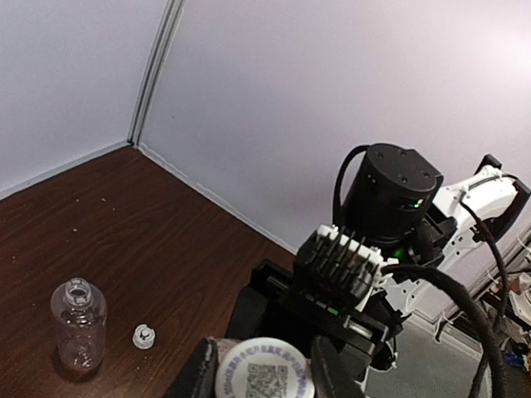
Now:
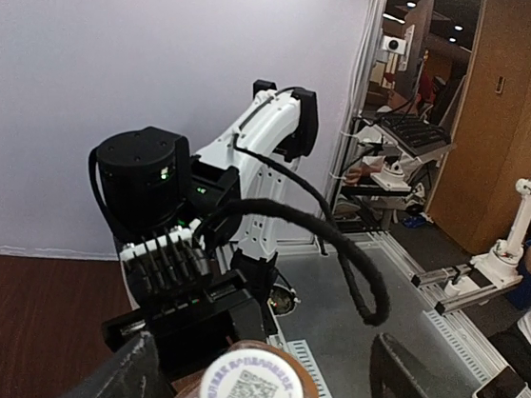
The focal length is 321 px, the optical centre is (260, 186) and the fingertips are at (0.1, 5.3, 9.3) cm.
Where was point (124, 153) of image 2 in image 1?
[392, 168]
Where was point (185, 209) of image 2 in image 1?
[408, 238]
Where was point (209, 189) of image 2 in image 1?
[430, 226]
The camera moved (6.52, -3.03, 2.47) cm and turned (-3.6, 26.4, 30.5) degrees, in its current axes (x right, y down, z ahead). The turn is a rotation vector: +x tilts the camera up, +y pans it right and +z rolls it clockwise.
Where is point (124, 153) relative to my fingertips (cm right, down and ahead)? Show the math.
Match in image 1: (392, 168)
Lens distortion: too large to triangulate
Depth ≈ 20.2 cm
Right of the camera ≈ -9.2 cm
Down from the camera ≈ -2.2 cm
From the fingertips = (right, down, depth) − fingertips = (-9.2, -2.2, 20.2) − (0.1, 5.3, 9.3) = (-9.3, -7.5, 10.9) cm
Between the fingers? no
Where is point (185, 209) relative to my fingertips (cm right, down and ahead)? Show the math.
Match in image 1: (408, 238)
Lens distortion: too large to triangulate
Depth ≈ 25.6 cm
Right of the camera ≈ -6.2 cm
Down from the camera ≈ 1.9 cm
From the fingertips = (right, down, depth) − fingertips = (-6.2, 1.9, 25.6) − (0.1, 5.3, 9.3) = (-6.3, -3.4, 16.3) cm
Between the fingers? no
